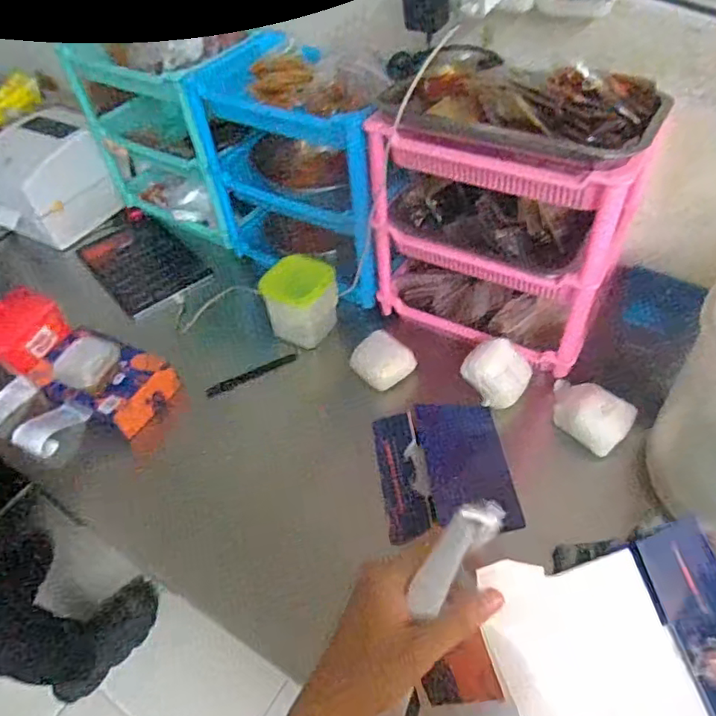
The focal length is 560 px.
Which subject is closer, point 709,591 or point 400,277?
point 709,591

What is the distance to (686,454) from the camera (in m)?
0.591

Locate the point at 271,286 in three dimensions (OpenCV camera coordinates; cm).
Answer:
(-12.6, -10.4, 82.8)

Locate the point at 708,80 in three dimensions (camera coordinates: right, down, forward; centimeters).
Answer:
(38.0, -30.0, 61.2)

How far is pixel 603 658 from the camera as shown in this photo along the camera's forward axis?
13.82 inches

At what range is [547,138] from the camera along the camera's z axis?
1.850ft

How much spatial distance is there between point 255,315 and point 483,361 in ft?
1.125

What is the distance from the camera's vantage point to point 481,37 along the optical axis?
2.351 feet

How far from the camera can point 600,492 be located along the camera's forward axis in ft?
2.154

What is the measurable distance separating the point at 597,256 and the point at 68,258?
36.79 inches

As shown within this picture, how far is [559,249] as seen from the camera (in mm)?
726

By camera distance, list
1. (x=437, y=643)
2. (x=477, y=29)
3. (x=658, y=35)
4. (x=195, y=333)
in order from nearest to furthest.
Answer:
(x=437, y=643) < (x=658, y=35) < (x=477, y=29) < (x=195, y=333)

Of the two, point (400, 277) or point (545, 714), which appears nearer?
point (545, 714)

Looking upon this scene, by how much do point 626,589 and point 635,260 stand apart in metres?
0.520

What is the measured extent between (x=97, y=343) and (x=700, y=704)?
0.748 metres

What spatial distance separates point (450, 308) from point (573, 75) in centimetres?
36.1

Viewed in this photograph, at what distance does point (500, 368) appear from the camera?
743mm

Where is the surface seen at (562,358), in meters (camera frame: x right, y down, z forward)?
(0.273, 0.000, 0.753)

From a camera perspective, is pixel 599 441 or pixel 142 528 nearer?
pixel 599 441

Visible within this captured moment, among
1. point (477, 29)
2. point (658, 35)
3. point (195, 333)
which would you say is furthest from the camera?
point (195, 333)

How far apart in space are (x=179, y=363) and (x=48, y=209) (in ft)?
1.557

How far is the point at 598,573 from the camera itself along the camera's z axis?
0.357 m

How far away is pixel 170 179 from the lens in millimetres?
1120
